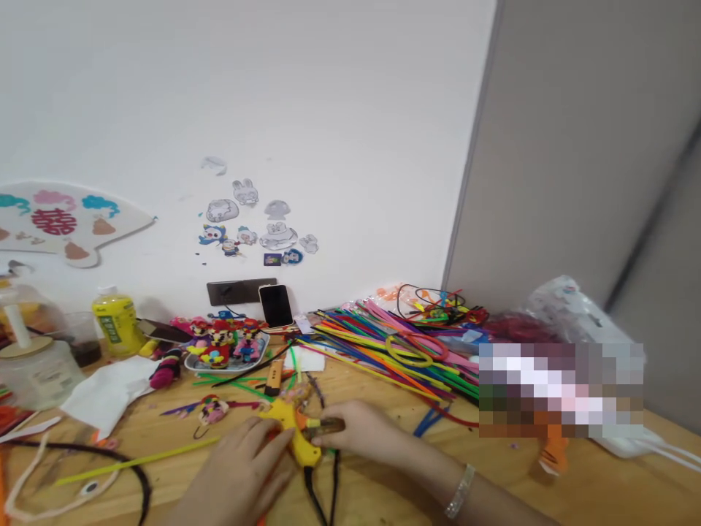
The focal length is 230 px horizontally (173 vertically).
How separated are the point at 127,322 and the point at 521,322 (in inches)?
32.09

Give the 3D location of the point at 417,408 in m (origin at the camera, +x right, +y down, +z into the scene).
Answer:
(0.098, 0.299, 0.382)

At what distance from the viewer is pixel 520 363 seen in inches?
17.99

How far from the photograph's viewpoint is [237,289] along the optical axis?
0.555 m

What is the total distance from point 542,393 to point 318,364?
1.233 ft

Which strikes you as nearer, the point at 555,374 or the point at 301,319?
the point at 555,374

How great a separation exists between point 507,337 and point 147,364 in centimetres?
73.3

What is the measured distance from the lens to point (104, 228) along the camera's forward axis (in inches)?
16.26

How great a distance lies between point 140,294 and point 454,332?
745 mm

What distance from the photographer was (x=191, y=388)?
37.4cm

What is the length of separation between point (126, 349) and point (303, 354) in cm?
38.6

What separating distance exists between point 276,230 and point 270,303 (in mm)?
246

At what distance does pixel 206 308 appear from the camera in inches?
21.97

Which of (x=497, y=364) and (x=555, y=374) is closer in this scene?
(x=555, y=374)

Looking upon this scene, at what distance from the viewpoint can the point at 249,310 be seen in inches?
24.34

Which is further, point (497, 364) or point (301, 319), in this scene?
point (301, 319)

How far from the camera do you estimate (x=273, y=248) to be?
559 mm

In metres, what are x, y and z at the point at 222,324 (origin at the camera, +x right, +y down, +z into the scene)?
(-0.239, 0.152, 0.403)

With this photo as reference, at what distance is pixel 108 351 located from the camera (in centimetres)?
43.8

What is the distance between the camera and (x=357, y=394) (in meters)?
0.403

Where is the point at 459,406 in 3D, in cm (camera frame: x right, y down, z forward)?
(16.4, 29.7, 39.5)
